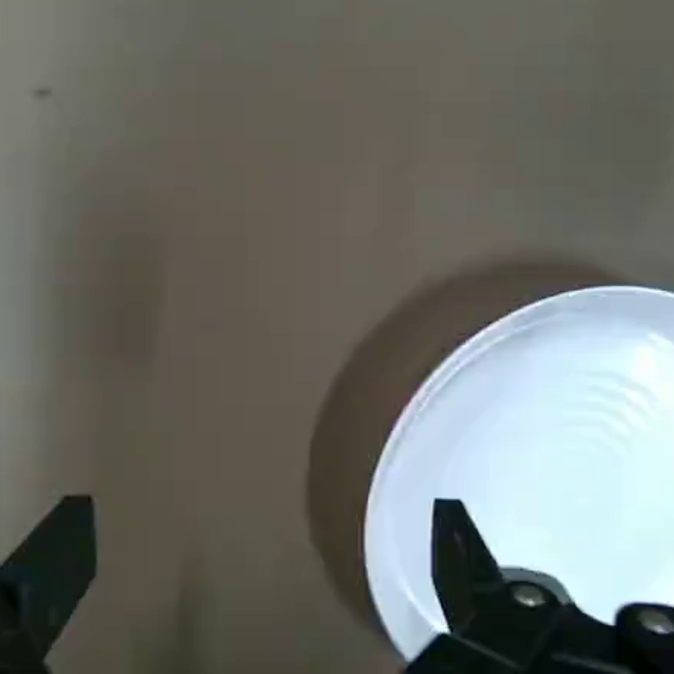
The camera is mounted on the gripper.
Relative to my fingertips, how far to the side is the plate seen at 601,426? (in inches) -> 5.2 inches right
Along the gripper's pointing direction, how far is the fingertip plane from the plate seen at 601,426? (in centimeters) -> 8.8 centimeters
